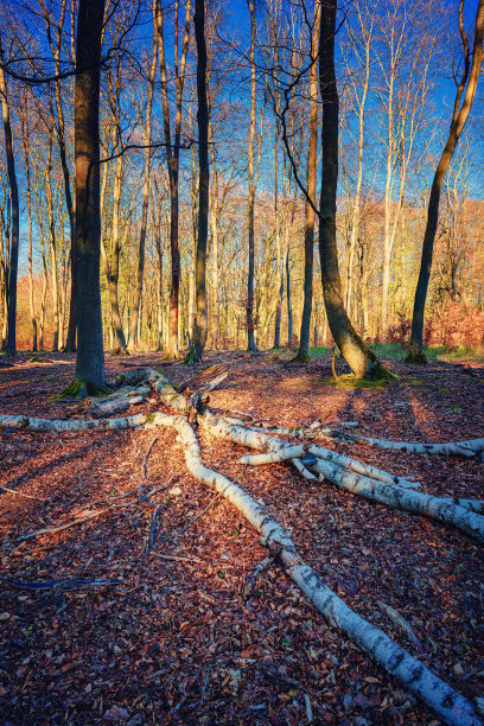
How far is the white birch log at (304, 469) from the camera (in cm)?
369.3
